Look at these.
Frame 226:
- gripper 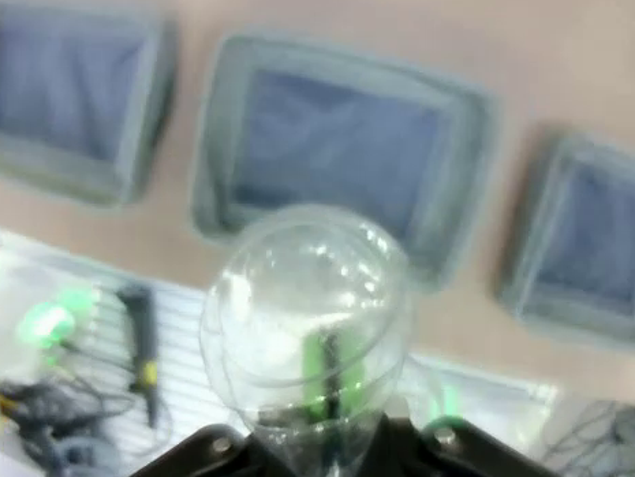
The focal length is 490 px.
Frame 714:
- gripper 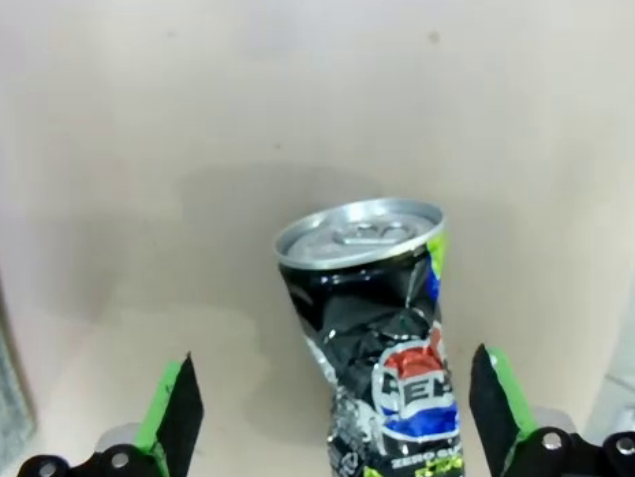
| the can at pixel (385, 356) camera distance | 13.5 cm |
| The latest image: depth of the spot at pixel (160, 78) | 15.8 cm |
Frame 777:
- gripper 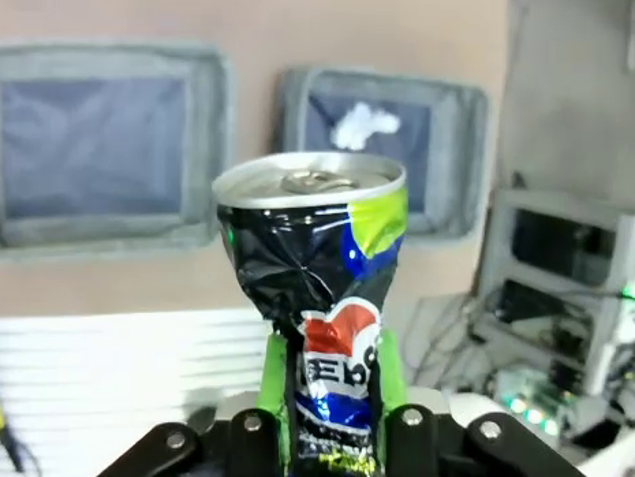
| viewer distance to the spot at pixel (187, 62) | 53.7 cm |
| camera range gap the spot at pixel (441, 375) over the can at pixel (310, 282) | 205.1 cm |
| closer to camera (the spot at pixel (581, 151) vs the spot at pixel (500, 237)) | the spot at pixel (500, 237) |
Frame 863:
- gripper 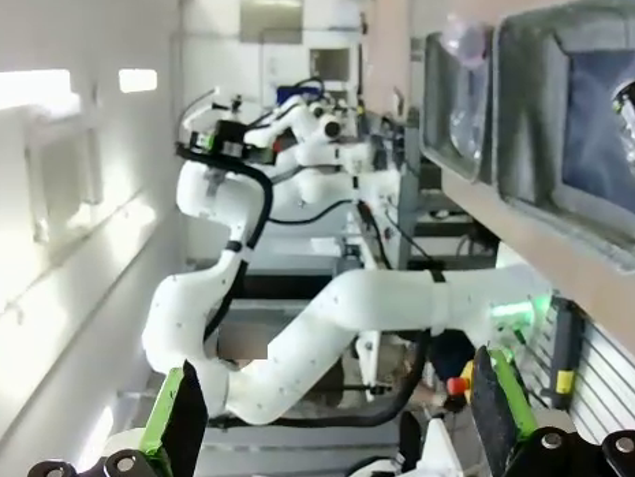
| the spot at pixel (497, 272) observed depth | 92.6 cm |
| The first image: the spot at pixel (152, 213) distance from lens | 57.4 cm |
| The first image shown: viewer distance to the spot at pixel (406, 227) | 57.7 cm |
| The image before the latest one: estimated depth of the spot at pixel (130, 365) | 75.9 cm |
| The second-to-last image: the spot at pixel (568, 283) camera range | 159.5 cm |
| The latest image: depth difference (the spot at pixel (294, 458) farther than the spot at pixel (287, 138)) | 150.3 cm |
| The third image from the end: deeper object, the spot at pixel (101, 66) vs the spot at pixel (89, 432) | the spot at pixel (89, 432) |
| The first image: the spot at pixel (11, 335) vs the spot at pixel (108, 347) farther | the spot at pixel (108, 347) |
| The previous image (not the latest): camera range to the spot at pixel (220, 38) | 56.4 cm |
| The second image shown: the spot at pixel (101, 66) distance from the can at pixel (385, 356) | 13.3 cm |
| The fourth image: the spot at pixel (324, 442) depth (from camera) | 362.0 cm |
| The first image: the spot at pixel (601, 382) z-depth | 65.9 cm |
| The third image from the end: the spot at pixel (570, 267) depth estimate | 17.4 cm |
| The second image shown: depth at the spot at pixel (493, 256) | 17.4 cm |
